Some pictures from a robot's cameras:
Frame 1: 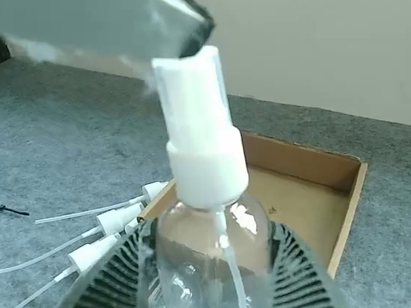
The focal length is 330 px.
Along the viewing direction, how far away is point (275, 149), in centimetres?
35.0
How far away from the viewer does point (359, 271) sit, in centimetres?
26.0
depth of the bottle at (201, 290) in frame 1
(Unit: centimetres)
11.0
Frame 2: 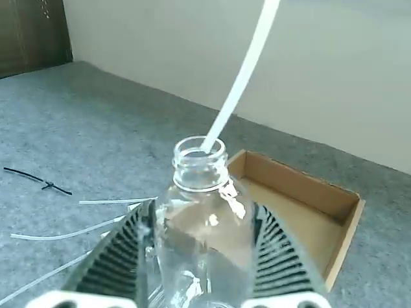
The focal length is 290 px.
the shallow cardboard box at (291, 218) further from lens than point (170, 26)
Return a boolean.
False
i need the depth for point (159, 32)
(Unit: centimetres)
56.1
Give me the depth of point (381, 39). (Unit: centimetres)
37.2
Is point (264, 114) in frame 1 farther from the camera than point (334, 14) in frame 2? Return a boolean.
True
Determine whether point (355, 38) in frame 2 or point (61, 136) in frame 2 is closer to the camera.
point (355, 38) in frame 2
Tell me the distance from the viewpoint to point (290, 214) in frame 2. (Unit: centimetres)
34.1
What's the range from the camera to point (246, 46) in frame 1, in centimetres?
47.2
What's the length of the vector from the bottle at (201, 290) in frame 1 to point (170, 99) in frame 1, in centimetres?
6.4
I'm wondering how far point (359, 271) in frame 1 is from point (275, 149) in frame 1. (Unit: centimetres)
14.3
